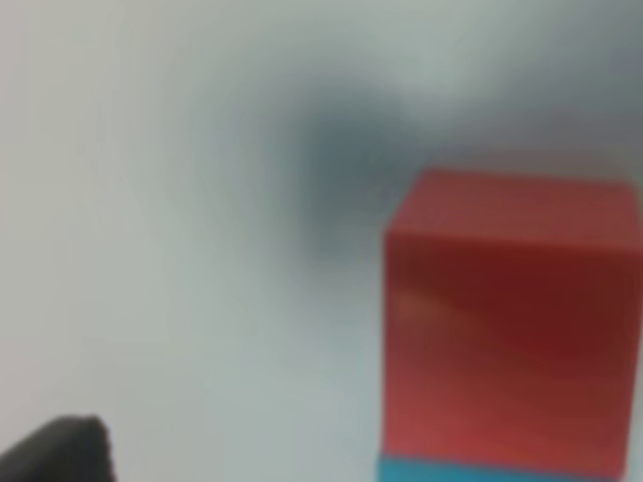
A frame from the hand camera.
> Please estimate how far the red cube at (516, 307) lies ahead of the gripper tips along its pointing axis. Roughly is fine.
3 cm.
